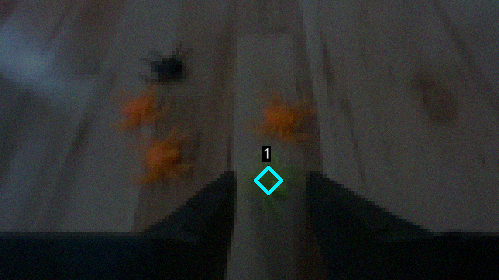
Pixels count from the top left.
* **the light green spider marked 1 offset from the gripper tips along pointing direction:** 9 mm
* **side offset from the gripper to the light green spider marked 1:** 2 mm left
